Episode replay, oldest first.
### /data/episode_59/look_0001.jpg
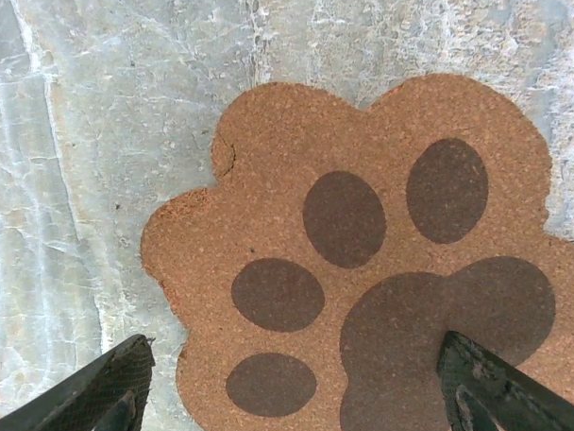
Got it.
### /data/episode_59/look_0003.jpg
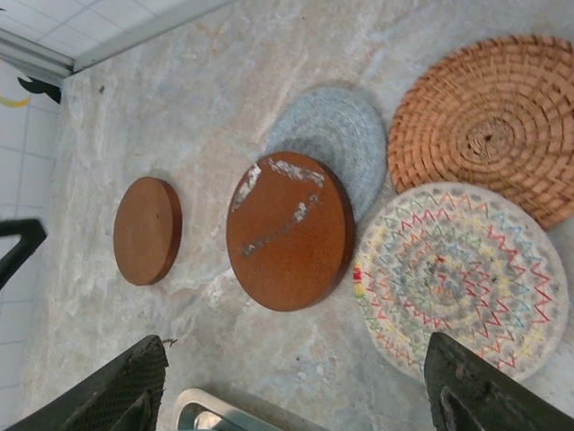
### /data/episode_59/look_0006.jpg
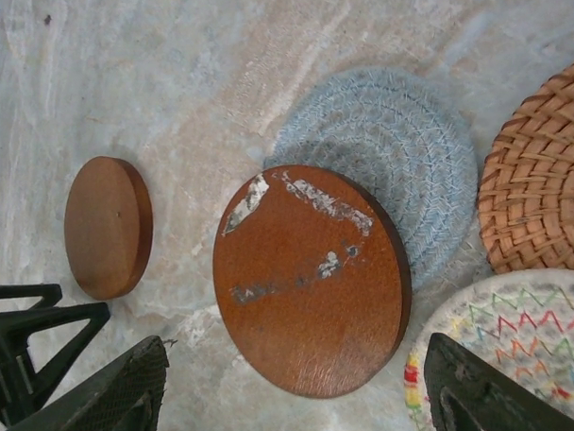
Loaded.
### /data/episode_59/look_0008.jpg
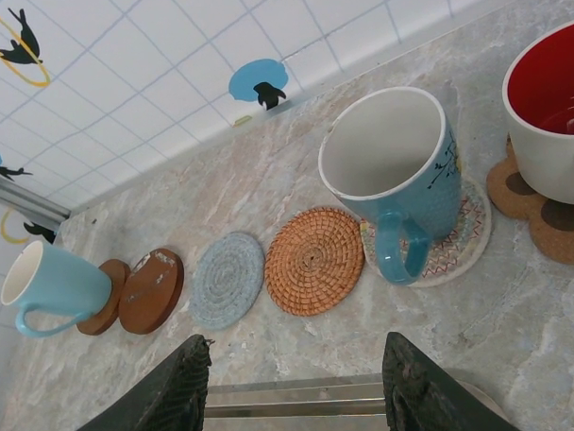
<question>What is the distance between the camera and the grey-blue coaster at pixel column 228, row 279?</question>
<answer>roughly 397 millimetres</answer>
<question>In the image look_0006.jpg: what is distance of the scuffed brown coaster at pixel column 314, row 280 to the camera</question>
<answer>roughly 166 millimetres</answer>
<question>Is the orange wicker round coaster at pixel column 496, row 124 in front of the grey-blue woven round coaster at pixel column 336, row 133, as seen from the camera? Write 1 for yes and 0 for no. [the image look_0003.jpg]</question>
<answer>1</answer>
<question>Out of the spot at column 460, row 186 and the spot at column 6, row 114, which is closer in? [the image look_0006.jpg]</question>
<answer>the spot at column 460, row 186</answer>
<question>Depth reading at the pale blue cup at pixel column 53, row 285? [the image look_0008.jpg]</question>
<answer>roughly 439 millimetres</answer>
